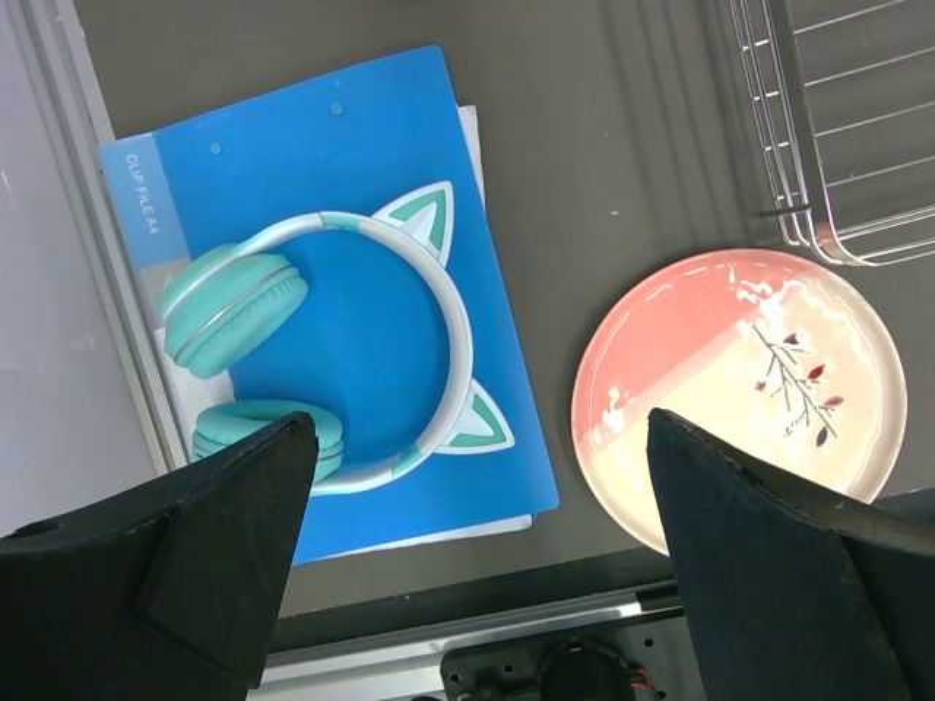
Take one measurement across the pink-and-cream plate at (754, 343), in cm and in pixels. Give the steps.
Actual size ≈ 20.8 cm
Edge pixels: (572, 431), (895, 350)
Apparent size = sqrt((895 - 572)^2 + (431 - 350)^2) = 333 px
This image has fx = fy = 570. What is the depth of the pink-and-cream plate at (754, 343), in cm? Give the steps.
Depth = focal length * actual size / apparent size = 570 * 20.8 / 333 = 35.6 cm
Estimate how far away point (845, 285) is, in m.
0.351
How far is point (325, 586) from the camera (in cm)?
41.7
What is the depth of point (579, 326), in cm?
37.9
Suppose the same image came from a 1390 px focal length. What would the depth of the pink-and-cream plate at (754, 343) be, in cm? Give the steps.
Depth = focal length * actual size / apparent size = 1390 * 20.8 / 333 = 86.8 cm
